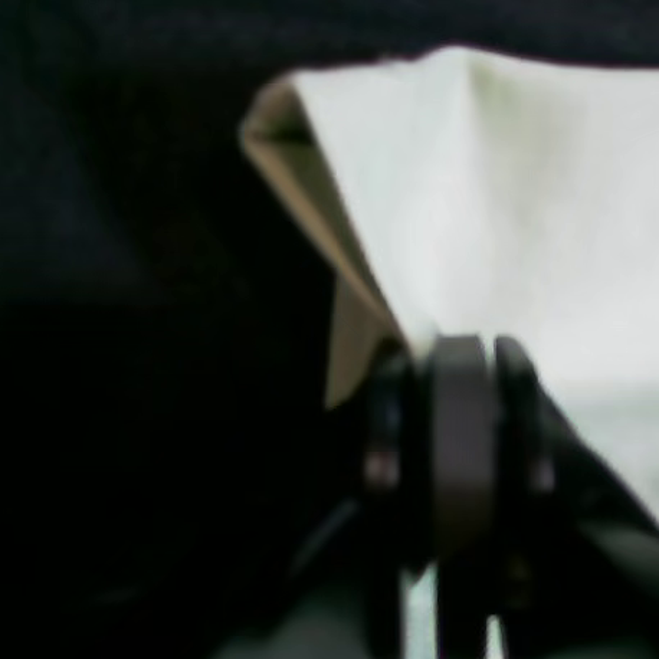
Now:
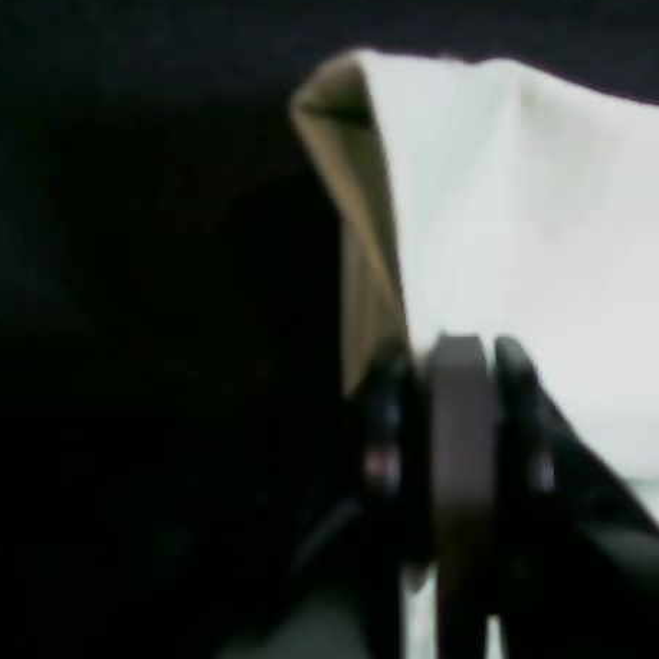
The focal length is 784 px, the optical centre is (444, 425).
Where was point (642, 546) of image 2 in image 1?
on the gripper
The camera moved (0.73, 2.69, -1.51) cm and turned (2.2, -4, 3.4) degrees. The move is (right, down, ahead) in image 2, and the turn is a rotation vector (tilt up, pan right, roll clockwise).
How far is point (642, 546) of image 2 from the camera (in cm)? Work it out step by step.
Match in image 1: it moves with the camera, so can't triangulate
Estimated depth ≈ 7.3 cm
